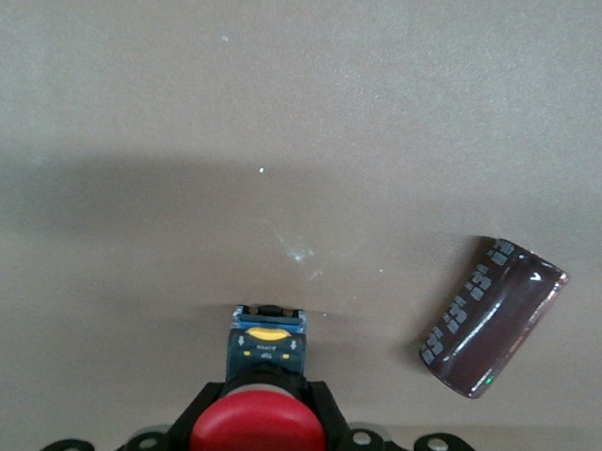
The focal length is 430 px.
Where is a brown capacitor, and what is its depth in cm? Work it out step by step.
Location: (491, 317)
Edges: (442, 381), (536, 255)
Apparent span = sqrt((536 - 442)^2 + (381 - 255)^2) = 157 px
Real span ≈ 6.1 cm
Distance from the camera = focal length * real span / apparent span = 430 * 6.1 / 157 = 16.7 cm
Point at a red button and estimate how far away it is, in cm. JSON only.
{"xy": [258, 448], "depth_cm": 11.7}
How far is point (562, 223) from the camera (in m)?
0.181
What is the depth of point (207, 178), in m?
0.172
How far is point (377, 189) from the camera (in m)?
0.175
